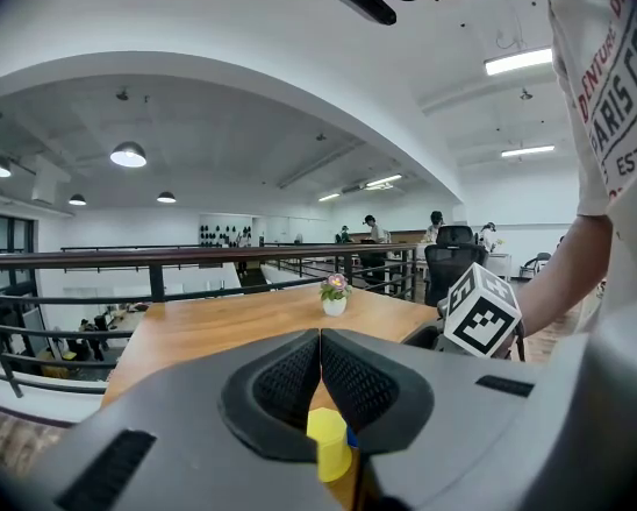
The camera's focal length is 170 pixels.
I'd like to know the distance between the surface at x=190, y=318 and the surface at x=348, y=189. Tell me briefly.

roughly 556 cm

Ranking the surface at x=190, y=318 and the surface at x=313, y=164 by distance from the camera, which comes out farther? Answer in a sentence.

The surface at x=313, y=164 lies farther out.

How long would a straight line from the surface at x=221, y=140 to the surface at x=313, y=164 be? Answer in a sentence.

My estimate is 236 cm.

